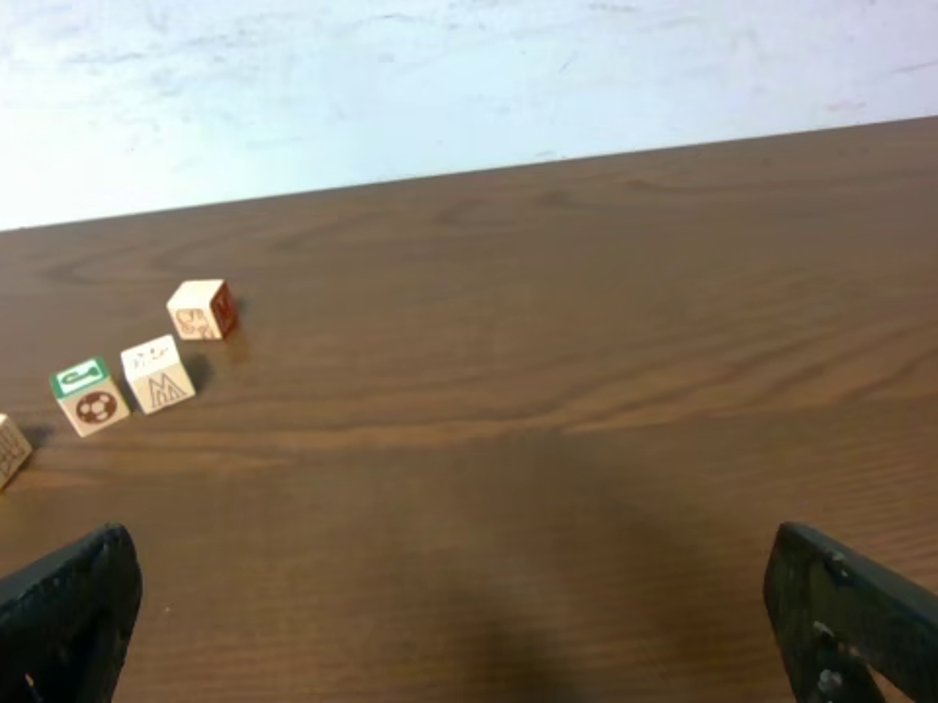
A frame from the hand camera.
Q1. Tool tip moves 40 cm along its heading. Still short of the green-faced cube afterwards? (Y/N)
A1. N.

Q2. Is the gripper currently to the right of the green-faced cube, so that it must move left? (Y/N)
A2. Y.

